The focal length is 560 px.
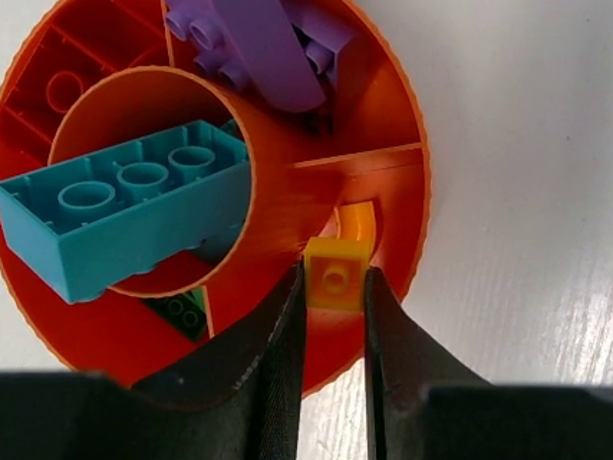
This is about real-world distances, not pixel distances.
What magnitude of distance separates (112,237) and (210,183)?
0.095 feet

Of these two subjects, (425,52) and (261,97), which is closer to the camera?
(261,97)

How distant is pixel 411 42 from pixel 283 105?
0.100 metres

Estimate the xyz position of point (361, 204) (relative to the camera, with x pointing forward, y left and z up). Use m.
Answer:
(0.219, -0.022, 0.010)

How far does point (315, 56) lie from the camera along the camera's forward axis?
6.84 inches

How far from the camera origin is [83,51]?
0.578 feet

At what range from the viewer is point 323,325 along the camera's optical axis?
0.666 ft

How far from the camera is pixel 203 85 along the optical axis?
146 millimetres

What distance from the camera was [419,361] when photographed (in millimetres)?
84

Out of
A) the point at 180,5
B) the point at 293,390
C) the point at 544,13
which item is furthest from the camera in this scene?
the point at 544,13

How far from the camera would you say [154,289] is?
0.156 meters

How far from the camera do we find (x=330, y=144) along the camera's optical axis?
196mm

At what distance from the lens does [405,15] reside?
0.246 m

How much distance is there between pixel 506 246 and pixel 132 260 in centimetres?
16.3

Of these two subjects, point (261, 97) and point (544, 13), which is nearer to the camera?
point (261, 97)

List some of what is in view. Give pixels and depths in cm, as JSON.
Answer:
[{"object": "small yellow-orange brick", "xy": [336, 272], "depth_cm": 14.4}, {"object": "orange bowl", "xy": [404, 220], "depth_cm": 18.4}, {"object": "green brick", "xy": [181, 314], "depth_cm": 23.8}]

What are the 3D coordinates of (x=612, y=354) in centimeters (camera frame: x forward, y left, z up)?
(23.3, -13.3, -5.4)

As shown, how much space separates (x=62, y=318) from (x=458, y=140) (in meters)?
0.172
